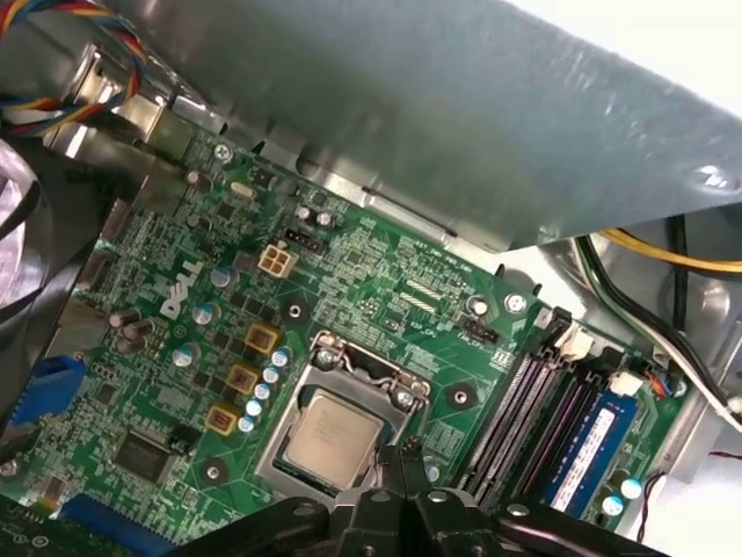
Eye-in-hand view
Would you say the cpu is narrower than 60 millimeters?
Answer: Yes.
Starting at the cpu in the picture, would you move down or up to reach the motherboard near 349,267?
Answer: Up.
